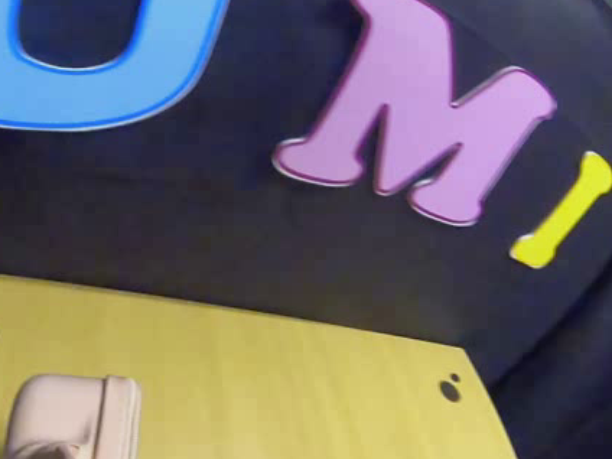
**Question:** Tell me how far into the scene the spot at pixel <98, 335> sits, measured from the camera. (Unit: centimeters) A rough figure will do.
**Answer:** about 54 centimeters

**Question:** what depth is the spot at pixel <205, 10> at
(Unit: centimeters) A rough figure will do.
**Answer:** about 37 centimeters

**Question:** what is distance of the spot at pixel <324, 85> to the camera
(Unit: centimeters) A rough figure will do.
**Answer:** about 47 centimeters

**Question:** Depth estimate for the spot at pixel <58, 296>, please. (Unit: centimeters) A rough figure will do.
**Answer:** about 56 centimeters

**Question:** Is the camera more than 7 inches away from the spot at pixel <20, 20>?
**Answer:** yes

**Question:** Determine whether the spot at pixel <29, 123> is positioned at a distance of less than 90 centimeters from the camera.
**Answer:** yes

